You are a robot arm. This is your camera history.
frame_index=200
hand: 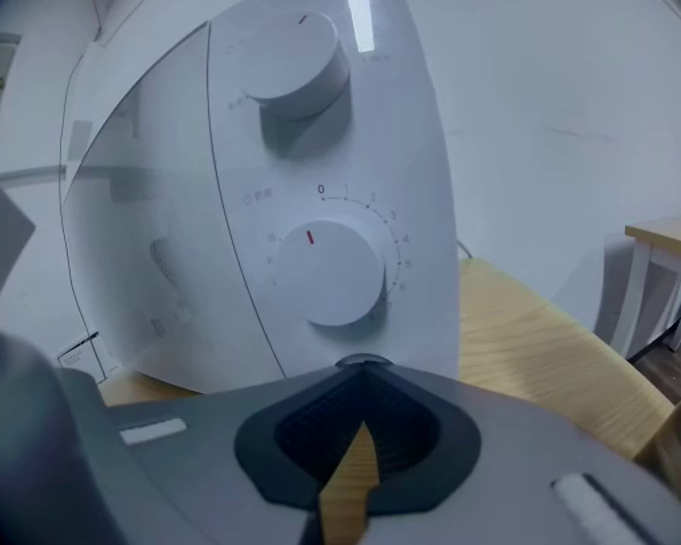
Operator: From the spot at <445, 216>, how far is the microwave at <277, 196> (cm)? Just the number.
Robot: 7.5
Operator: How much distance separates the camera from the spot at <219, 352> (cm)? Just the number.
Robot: 13.0
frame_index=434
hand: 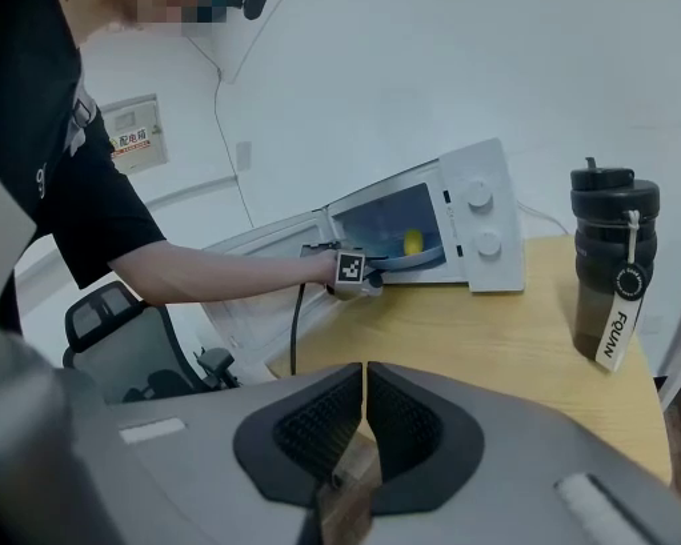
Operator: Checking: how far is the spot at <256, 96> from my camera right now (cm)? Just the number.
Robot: 92.4
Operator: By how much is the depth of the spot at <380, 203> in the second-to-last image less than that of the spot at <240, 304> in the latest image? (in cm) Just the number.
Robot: 29.9
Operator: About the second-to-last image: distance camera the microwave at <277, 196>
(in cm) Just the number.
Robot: 8.9
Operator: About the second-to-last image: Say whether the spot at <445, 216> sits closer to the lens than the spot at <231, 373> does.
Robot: Yes.
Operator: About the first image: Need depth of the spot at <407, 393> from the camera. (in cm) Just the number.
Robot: 7.4
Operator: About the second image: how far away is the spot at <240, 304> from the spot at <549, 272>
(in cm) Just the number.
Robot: 59.5
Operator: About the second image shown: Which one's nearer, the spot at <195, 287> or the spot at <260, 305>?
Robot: spot at <195, 287>
